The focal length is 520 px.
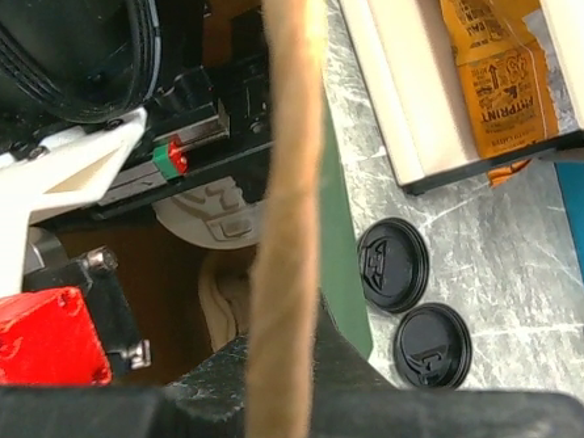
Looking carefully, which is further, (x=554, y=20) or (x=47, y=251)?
(x=554, y=20)

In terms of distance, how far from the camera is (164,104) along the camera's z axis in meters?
0.128

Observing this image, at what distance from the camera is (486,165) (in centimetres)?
49.6

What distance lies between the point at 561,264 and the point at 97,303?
0.643 meters

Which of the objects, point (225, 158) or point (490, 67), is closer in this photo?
point (225, 158)

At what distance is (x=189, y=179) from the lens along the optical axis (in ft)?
0.437

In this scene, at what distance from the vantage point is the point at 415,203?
1.762 ft

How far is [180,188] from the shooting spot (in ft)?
0.441

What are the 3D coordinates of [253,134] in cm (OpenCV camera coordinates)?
(-1.0, -2.1, 13.2)

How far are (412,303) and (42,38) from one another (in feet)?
1.438

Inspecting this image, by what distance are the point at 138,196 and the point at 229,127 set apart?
0.029m

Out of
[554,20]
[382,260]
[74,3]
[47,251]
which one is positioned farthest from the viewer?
[382,260]

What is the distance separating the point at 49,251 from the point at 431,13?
1.745ft

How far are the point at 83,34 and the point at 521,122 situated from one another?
0.490 metres

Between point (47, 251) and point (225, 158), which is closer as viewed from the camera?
point (47, 251)

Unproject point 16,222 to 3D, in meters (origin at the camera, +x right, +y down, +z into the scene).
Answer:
(-0.050, 0.001, 0.097)

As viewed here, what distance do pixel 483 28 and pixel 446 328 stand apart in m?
0.304

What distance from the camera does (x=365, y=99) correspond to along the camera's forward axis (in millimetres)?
528

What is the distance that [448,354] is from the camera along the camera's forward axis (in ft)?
1.711

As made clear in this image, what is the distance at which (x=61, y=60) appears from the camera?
5.16 inches

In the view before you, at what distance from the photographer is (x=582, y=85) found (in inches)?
12.98

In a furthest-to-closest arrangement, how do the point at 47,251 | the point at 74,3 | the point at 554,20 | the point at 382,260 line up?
the point at 382,260, the point at 554,20, the point at 74,3, the point at 47,251

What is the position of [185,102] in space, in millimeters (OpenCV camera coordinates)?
(-26, -28, 128)
